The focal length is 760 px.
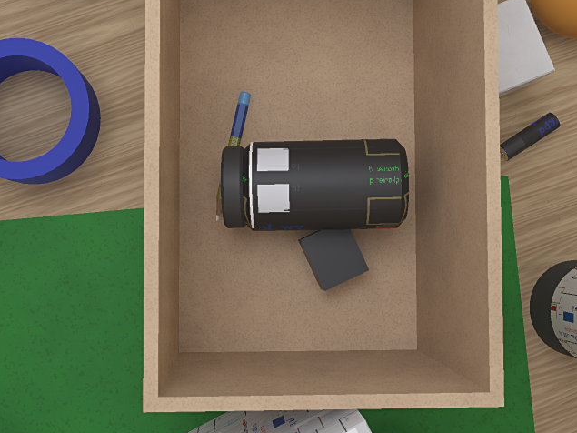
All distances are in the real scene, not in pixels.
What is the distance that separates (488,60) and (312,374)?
0.720 feet

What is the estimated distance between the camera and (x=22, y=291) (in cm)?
57.7

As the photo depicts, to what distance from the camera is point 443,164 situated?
51.8 cm

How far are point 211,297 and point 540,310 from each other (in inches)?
9.92

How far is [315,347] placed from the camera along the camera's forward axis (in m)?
0.589

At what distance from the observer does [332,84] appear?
0.597 metres

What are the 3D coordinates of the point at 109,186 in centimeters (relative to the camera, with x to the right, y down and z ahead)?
(-13.8, -2.3, 58.6)

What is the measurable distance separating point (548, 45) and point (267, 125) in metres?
0.237

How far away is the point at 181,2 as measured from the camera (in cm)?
59.0

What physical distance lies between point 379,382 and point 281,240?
16.6 centimetres

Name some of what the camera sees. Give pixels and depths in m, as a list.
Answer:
- jar (314, 185): 0.516 m
- battery (529, 135): 0.597 m
- block (333, 256): 0.566 m

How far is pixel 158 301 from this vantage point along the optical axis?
41.7cm

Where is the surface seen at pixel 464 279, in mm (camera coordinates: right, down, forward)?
(109, 39, 473)

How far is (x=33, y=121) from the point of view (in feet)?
1.912

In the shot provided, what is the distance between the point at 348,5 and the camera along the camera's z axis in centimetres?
60.0
